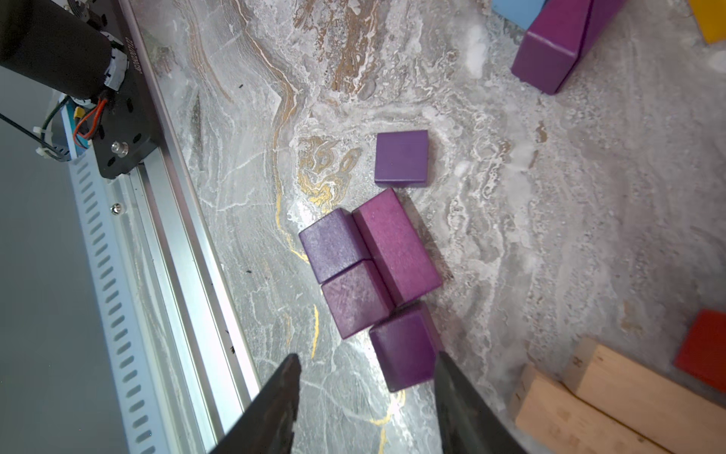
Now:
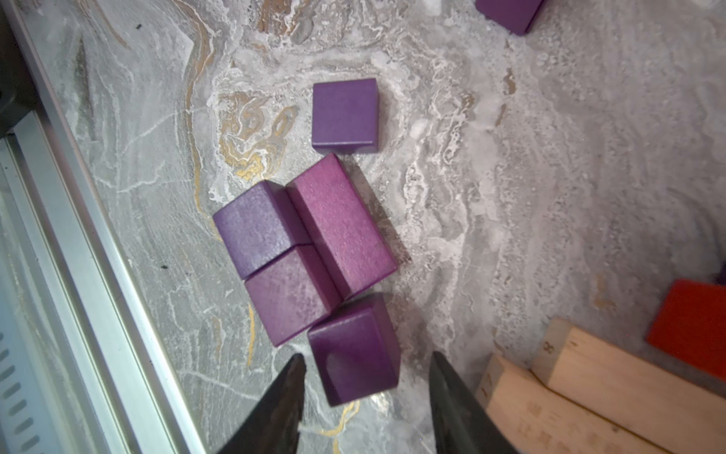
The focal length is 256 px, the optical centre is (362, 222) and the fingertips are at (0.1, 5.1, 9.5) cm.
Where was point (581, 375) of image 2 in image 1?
[607, 387]
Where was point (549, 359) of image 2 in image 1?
[578, 371]
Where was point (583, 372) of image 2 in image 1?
[609, 384]
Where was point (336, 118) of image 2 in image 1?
[394, 160]
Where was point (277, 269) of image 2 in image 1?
[347, 277]
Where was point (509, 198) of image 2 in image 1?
[541, 229]
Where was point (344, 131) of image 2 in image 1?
[400, 171]
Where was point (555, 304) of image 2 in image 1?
[584, 324]
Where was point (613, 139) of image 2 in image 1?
[637, 182]
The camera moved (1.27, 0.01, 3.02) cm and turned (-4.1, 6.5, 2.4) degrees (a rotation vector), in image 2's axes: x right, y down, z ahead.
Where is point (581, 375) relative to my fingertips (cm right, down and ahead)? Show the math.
Same point in image 1: (607, 387)
Lens distortion: small
Without the rotation = (607, 387) rotated by (4.1, -6.5, -2.4) degrees = (554, 340)
Disparity in y = 340 - 375 = -35 px
Pixels from centre = 340 - 222 = 118 px
Depth = (focal length · move down - pixels from centre · move ahead) / disparity = (256 · 0.01 - 118 · 3.02) / (-35) = (2.56 - 356.36) / (-35) = -353.8 / (-35) = 10.1 cm
Right of the camera ≈ 8.6 cm
Down from the camera ≈ 5.6 cm
Offset = (right, down, depth) - fingertips = (8.6, 5.6, 10.1) - (0.1, 5.1, 9.5) = (8.5, 0.5, 0.6) cm
Is that point where the fingertips would close? no
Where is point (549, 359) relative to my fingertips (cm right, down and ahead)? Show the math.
Same point in image 1: (578, 371)
Lens distortion: small
Without the rotation = (578, 371) rotated by (4.1, -6.5, -2.4) degrees = (531, 329)
Disparity in y = 329 - 359 = -30 px
Pixels from centre = 329 - 222 = 107 px
Depth = (focal length · move down - pixels from centre · move ahead) / disparity = (256 · 0.01 - 107 · 3.02) / (-30) = (2.56 - 323.14) / (-30) = -320.58 / (-30) = 10.7 cm
Right of the camera ≈ 7.8 cm
Down from the camera ≈ 5.4 cm
Offset = (right, down, depth) - fingertips = (7.8, 5.4, 10.7) - (0.1, 5.1, 9.5) = (7.7, 0.3, 1.2) cm
Is that point where the fingertips would close? no
